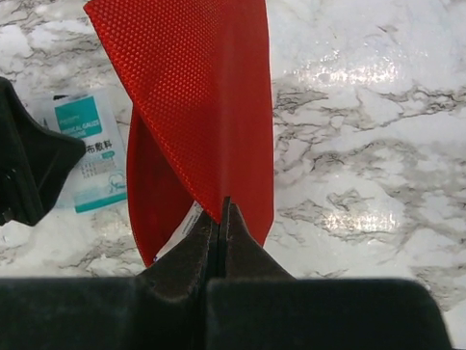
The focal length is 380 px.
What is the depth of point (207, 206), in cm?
11.7
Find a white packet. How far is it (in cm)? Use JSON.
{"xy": [95, 184], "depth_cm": 32.3}
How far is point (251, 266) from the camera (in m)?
0.085
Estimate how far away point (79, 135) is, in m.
0.317
